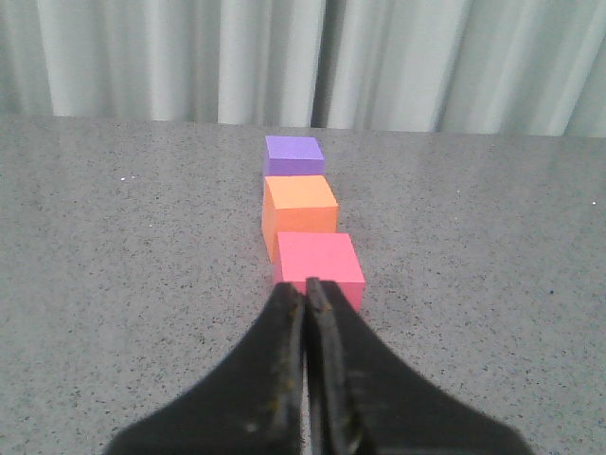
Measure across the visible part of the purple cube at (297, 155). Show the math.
True span ≈ 6.3 cm
Edge pixels: (265, 155), (323, 155)
Apparent span = 323 − 265 = 58 px
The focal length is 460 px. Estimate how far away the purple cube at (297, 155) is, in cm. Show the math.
Distance from the camera = focal length × true span ÷ apparent span = 460 × 6.3 ÷ 58 = 50.0 cm
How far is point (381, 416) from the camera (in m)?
0.06
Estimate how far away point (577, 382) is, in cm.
35.2
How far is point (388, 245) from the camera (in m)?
0.48
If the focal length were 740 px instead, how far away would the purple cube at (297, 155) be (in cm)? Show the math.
Distance from the camera = focal length × true span ÷ apparent span = 740 × 6.3 ÷ 58 = 80.4 cm
